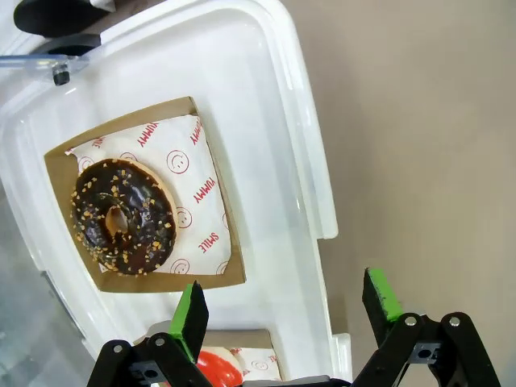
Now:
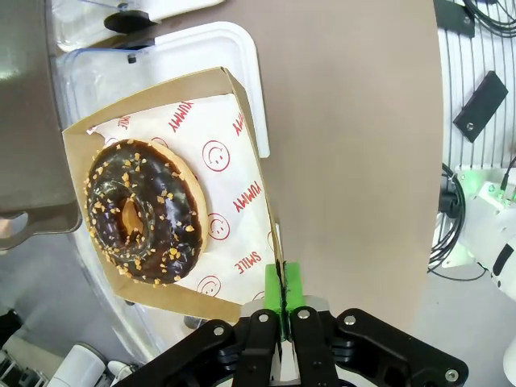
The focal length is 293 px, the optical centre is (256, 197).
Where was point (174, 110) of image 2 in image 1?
moved
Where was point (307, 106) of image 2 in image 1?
[394, 131]
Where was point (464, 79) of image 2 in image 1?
out of view
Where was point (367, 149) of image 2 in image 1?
[482, 196]
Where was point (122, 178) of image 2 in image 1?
moved
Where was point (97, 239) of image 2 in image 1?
moved
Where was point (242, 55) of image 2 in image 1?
[268, 39]
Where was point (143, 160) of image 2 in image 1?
moved
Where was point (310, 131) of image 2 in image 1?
[400, 177]
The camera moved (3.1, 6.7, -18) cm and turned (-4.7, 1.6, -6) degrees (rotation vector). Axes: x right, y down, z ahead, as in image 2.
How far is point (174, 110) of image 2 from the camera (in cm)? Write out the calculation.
Match in image 1: it moved, so can't triangulate
Depth ≈ 14.8 cm
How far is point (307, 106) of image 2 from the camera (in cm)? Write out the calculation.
Match in image 1: (394, 131)
Lens distortion: too large to triangulate
Depth ≈ 36.6 cm
